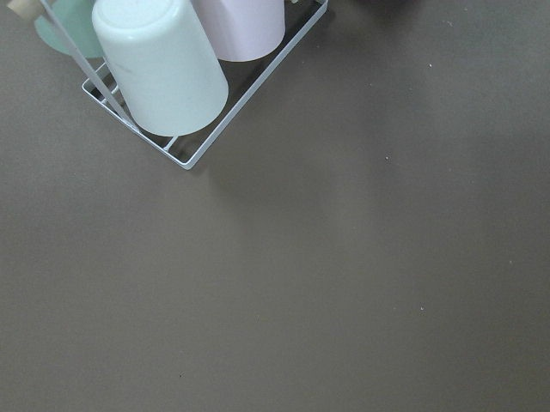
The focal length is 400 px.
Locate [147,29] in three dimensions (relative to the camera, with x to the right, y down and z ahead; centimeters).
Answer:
(-7.4, -10.3, 23.0)

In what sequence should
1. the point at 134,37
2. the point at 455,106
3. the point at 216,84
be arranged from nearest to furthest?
the point at 134,37
the point at 216,84
the point at 455,106

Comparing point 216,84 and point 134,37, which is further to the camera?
point 216,84

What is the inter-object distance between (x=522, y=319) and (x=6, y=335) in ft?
1.482

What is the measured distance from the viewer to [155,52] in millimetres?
239

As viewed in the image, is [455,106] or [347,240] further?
[455,106]

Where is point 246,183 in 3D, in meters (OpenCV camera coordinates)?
(-0.028, -0.024, 0.379)

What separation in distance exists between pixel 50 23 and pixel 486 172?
37.3 cm

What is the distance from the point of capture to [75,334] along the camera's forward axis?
347mm

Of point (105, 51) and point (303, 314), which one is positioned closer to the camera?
point (105, 51)

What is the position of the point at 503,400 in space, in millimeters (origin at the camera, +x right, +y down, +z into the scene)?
(191, 162, 334)

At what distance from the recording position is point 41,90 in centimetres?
40.3

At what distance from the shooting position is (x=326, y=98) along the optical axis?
39.9cm

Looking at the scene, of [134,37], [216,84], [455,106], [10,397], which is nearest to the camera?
[134,37]

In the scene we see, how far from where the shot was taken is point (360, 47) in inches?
16.26

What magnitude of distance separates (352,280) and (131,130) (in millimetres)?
255

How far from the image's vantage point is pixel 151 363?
342 mm

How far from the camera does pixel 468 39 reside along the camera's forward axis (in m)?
0.415

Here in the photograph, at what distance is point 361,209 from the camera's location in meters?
0.373

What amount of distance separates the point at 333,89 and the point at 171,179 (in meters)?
0.183

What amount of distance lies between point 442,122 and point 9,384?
1.506 feet

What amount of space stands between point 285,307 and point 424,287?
125 mm

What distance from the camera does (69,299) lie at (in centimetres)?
35.4
